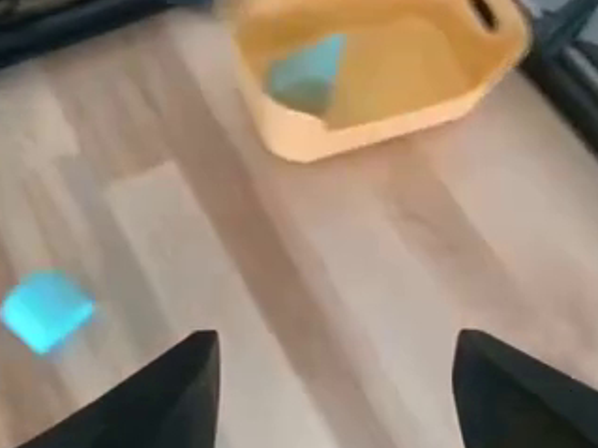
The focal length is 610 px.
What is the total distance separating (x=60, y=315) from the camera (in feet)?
0.962

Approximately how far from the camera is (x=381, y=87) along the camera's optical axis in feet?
1.244

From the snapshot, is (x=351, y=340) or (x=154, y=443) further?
(x=351, y=340)

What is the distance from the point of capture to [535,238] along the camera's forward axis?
342mm

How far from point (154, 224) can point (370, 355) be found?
0.432ft

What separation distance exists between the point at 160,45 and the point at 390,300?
0.212 meters

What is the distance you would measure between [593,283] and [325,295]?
0.145m

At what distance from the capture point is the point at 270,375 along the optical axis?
293mm

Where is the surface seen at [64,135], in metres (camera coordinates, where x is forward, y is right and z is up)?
(0.347, -0.133, 0.050)

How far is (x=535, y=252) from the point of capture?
13.32 inches

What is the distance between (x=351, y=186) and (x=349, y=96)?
0.062 metres

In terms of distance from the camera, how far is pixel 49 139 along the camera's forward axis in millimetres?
345

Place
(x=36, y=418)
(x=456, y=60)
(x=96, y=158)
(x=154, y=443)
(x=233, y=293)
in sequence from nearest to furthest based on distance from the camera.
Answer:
(x=154, y=443), (x=36, y=418), (x=233, y=293), (x=96, y=158), (x=456, y=60)

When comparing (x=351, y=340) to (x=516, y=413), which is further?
(x=351, y=340)

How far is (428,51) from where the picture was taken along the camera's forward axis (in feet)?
1.294

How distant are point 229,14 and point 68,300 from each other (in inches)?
6.84

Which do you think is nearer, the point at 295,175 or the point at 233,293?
the point at 233,293

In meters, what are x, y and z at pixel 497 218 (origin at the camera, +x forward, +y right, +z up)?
(0.346, 0.110, 0.003)

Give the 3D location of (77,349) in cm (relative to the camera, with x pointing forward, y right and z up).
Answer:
(29.0, -10.7, -6.1)

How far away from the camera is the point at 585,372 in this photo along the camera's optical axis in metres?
0.308

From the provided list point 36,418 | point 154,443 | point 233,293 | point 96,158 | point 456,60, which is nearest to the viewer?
point 154,443

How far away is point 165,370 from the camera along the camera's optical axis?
86mm

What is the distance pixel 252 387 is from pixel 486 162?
0.189m
